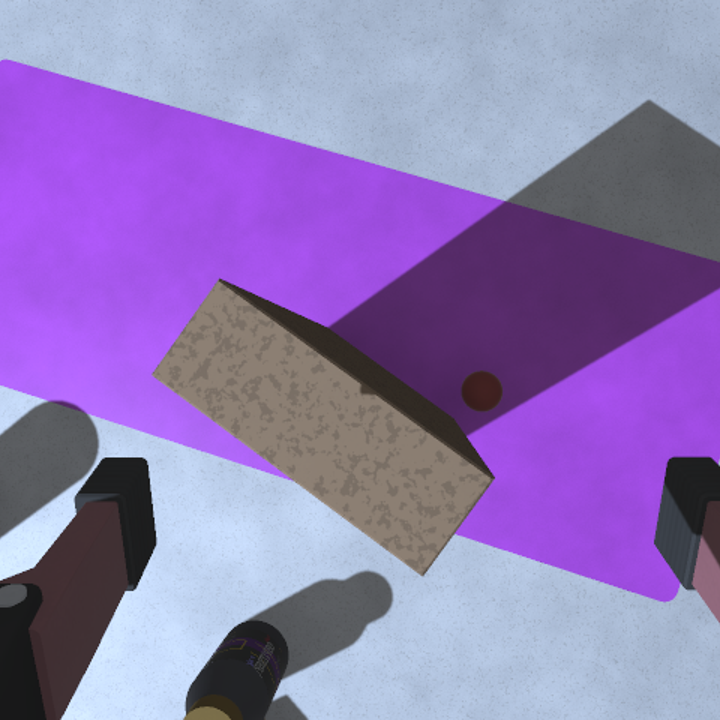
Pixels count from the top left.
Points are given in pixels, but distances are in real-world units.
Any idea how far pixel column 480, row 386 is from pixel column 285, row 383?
23.1 cm
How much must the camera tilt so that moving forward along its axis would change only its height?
5°
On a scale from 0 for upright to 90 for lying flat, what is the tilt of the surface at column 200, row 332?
90°
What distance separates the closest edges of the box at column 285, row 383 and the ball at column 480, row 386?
1.1 cm
